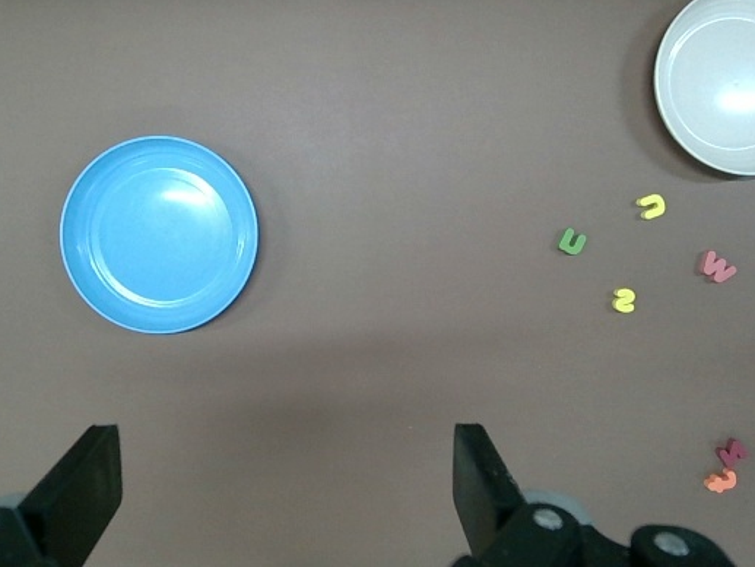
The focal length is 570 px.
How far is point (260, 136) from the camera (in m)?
0.588
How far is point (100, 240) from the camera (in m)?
0.576
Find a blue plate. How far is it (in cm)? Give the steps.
Position in the image: (159, 222)
Endpoints: (60, 234), (257, 234)
Size in pixels = 257 - 60 = 197 px
True size: about 19.6 cm
Distance = focal length * true size / size in pixels = 570 * 19.6 / 197 = 56.7 cm
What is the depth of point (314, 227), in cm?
58.9
